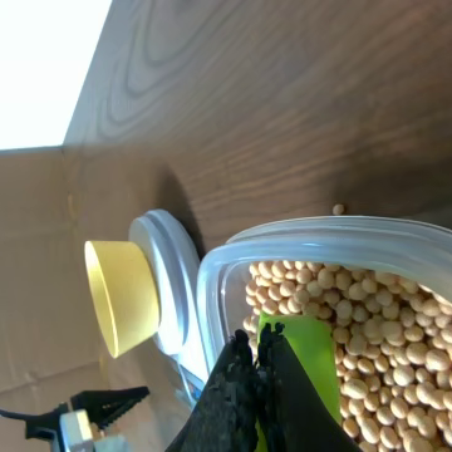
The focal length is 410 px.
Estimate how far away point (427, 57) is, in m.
0.152
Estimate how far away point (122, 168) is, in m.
0.575
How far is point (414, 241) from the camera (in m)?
0.090
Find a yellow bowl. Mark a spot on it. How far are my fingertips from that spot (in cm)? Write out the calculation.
Where the fingertips would meet: at (244, 373), depth ≈ 9.5 cm
Yellow bowl: at (118, 269), depth ≈ 36.9 cm
Forward = object depth − fingertip depth = 36.9 − 9.5 = 27.4 cm
Right of the fingertips ≈ -11.4 cm
Down from the fingertips ≈ 0.6 cm
Total distance = √(forward² + right² + down²) = √(27.4² + (-11.4)² + 0.6²) = 29.7 cm
